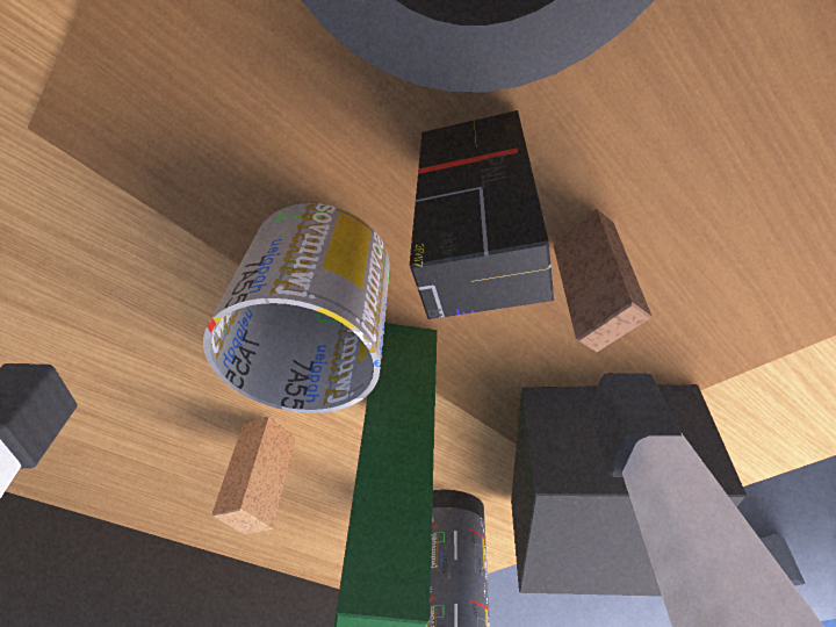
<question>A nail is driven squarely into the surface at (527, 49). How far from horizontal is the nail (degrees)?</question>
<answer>90</answer>
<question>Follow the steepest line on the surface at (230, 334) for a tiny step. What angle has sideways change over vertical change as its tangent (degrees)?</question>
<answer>2</answer>
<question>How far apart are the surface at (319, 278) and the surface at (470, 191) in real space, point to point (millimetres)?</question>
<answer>67</answer>
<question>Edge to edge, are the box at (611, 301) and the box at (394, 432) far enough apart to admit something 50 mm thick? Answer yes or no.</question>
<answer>Yes</answer>
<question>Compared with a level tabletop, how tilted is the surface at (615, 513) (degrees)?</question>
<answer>0</answer>
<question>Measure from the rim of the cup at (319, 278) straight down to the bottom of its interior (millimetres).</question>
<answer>63</answer>
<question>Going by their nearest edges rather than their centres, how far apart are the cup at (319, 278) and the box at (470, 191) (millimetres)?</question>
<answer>37</answer>
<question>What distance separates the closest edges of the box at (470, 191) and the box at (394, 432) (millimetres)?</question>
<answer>91</answer>
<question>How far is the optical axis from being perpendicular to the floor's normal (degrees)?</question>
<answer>46</answer>
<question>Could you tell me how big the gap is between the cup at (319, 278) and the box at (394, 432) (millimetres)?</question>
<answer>13</answer>
